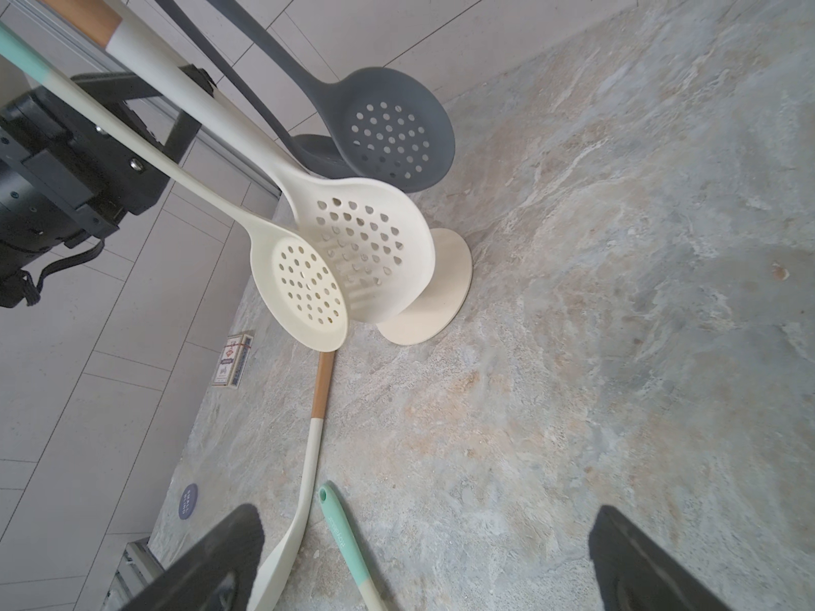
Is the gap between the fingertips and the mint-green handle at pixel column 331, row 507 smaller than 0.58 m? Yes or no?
Yes

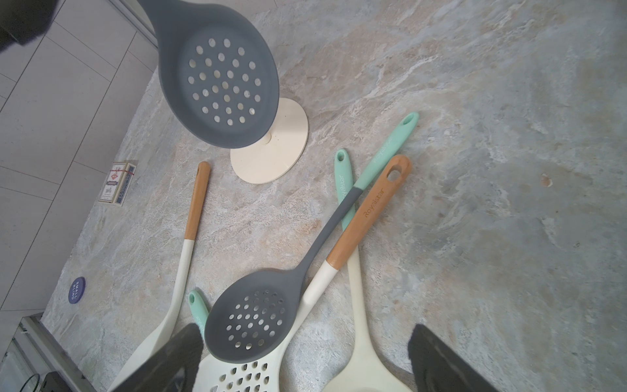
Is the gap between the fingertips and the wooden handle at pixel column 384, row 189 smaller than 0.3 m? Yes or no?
Yes

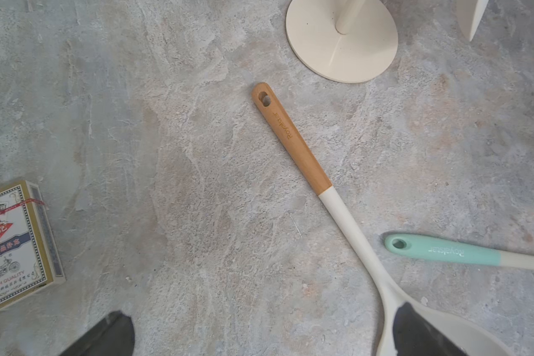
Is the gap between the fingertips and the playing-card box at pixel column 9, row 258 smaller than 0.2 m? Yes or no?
No

